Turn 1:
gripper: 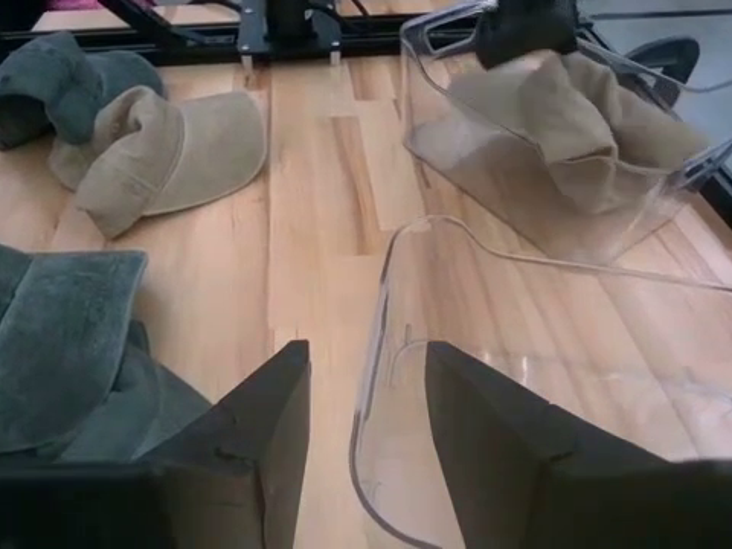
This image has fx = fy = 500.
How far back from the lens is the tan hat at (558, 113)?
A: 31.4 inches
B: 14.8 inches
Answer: B
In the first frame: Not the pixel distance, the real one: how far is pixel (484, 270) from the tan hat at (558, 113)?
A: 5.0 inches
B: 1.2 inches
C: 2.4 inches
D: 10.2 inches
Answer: A
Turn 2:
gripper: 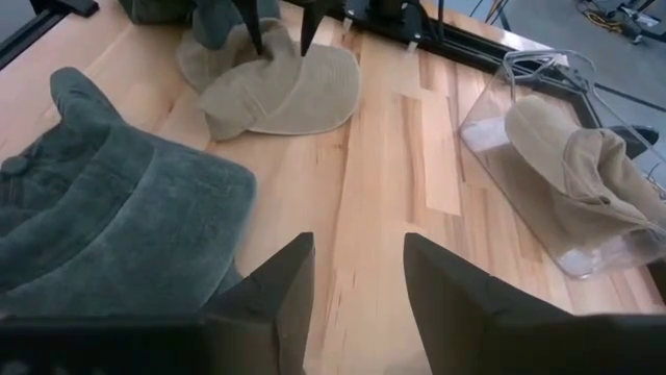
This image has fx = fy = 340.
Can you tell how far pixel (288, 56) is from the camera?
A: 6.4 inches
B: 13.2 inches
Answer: B
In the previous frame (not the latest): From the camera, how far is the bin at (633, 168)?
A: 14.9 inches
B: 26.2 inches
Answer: A
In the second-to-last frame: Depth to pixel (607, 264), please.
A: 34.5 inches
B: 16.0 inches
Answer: B
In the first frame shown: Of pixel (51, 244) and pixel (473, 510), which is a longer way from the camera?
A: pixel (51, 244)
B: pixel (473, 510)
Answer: A
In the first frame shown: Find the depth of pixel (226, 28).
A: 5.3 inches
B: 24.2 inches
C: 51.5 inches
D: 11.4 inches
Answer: B
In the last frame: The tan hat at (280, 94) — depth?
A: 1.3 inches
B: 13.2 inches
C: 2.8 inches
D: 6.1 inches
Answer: B
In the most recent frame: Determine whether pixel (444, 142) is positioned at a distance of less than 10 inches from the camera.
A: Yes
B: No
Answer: B
